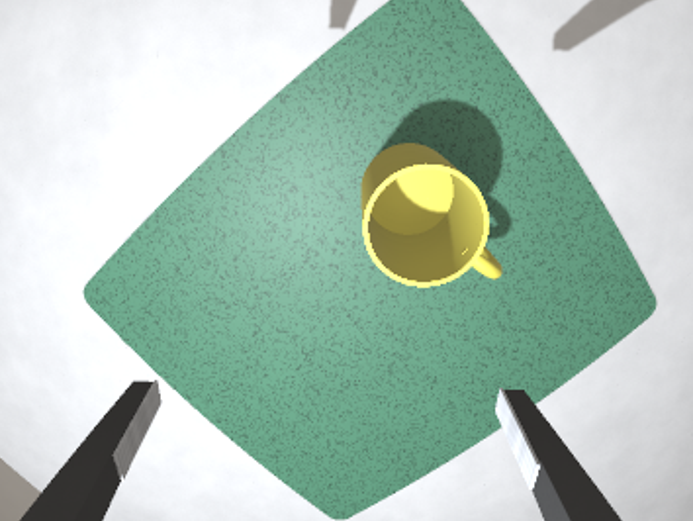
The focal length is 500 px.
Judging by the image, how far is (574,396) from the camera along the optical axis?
0.450 metres

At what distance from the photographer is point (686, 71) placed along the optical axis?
34.1cm

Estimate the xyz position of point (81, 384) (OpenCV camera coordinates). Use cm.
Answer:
(-27.1, 12.8, 45.4)

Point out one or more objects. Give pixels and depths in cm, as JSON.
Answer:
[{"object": "mug", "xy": [423, 218], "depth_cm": 38.5}]

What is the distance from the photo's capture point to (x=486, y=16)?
0.336 m

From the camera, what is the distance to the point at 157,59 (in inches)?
13.77

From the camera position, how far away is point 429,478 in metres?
0.486

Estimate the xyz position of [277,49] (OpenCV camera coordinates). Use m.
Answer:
(-0.052, -0.156, 0.348)

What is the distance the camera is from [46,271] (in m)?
0.412

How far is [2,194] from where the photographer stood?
1.270 ft

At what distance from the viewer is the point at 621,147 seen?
0.367 m

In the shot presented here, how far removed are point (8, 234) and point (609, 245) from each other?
547 millimetres
